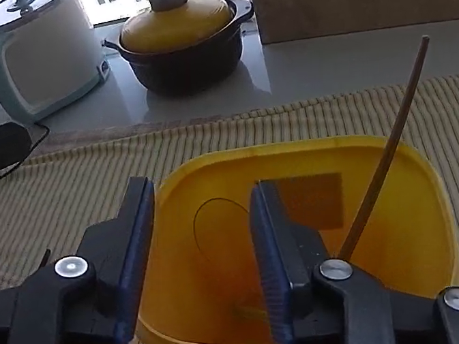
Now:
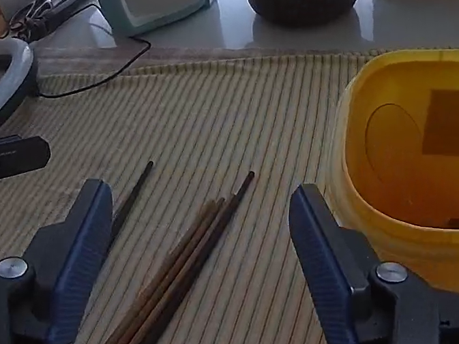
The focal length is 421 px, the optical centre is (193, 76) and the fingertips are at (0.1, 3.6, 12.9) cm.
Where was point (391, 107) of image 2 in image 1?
[218, 201]
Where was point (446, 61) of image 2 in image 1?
[261, 155]
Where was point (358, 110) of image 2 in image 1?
[171, 214]
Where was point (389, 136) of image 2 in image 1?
[222, 226]
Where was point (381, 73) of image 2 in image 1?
[195, 175]
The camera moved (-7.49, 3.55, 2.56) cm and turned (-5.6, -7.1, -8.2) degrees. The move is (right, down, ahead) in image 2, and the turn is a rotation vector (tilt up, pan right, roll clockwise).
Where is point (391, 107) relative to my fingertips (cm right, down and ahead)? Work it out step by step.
Match in image 1: (218, 201)
Lens distortion: too large to triangulate
Depth by eye ≈ 21.2 cm
Right of the camera ≈ 10.9 cm
Down from the camera ≈ 1.7 cm
From the fingertips = (right, down, depth) − fingertips = (10.9, 1.7, 21.2) − (0.1, 3.6, 12.9) = (10.8, -1.9, 8.3) cm
If I closed now, would that point be between the fingertips? no
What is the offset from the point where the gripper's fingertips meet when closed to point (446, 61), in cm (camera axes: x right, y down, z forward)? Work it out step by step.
Match in image 1: (261, 155)
Lens distortion: too large to triangulate
Depth by eye ≈ 19.3 cm
Right of the camera ≈ 13.3 cm
Down from the camera ≈ -0.8 cm
From the fingertips = (right, down, depth) − fingertips = (13.3, -0.8, 19.3) − (0.1, 3.6, 12.9) = (13.2, -4.4, 6.4) cm
If I closed now, would that point be between the fingertips? no
